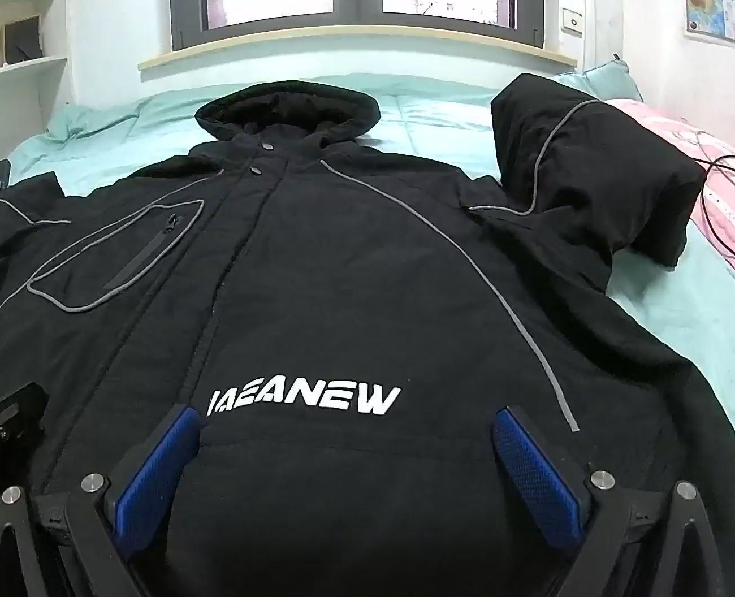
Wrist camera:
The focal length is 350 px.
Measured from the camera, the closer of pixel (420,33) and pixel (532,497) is pixel (532,497).
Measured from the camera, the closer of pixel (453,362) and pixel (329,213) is pixel (453,362).
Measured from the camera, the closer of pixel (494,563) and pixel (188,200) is pixel (494,563).
